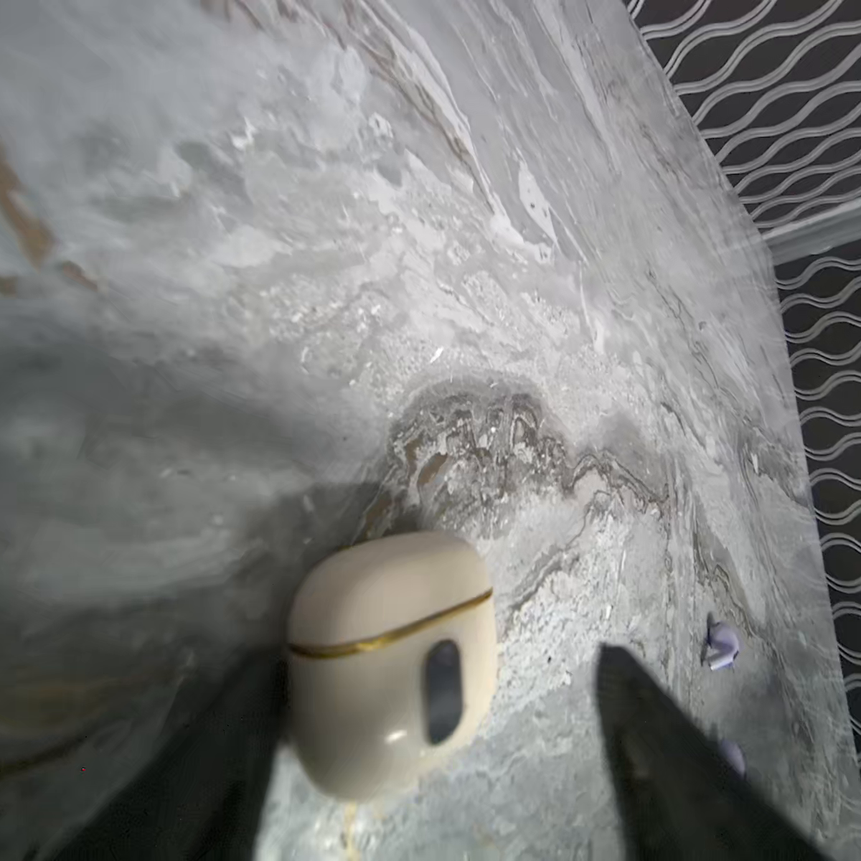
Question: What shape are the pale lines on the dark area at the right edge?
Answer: They are wavy, curving up and down in repeated rows.

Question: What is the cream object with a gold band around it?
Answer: It looks like a charging case for wireless earbuds.

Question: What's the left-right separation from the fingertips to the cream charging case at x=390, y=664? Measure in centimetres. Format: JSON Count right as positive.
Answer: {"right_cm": -0.9}

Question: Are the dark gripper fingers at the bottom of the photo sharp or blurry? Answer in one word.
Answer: Blurry

